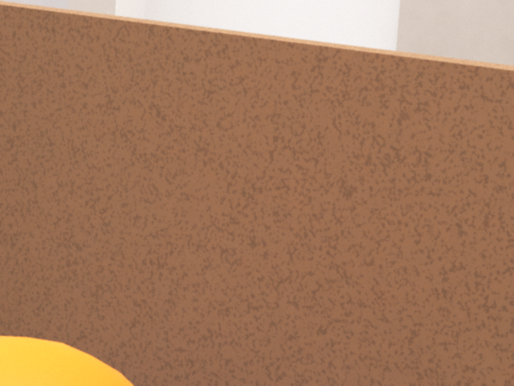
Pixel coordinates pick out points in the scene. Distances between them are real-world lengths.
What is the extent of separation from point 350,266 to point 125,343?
72mm

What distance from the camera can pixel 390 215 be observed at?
0.293m

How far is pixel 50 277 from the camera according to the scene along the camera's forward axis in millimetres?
365

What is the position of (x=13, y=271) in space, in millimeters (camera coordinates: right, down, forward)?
(-62, 20, 374)

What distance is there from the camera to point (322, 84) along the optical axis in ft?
0.988

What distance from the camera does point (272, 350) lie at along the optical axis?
31.7 cm

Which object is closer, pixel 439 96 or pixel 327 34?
pixel 439 96

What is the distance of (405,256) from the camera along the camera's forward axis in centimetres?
29.1

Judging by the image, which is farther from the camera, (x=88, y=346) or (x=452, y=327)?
(x=88, y=346)

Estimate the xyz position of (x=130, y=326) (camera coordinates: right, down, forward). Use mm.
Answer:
(-30, 31, 347)

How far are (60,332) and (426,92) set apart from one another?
126mm

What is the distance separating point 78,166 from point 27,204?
2.2 cm

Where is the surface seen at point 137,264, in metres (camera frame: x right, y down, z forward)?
(-0.028, 0.017, 0.343)

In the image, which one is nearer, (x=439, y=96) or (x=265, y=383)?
(x=439, y=96)

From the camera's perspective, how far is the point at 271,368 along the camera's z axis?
1.043 feet

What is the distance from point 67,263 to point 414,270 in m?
0.104

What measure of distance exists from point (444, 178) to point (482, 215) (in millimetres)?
11

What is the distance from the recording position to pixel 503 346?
0.278m

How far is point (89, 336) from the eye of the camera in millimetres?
357

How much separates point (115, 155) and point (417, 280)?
0.089m

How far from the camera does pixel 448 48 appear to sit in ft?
11.715

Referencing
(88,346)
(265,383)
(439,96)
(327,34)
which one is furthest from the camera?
(327,34)

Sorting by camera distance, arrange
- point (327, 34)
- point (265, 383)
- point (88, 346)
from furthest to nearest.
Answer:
point (327, 34)
point (88, 346)
point (265, 383)
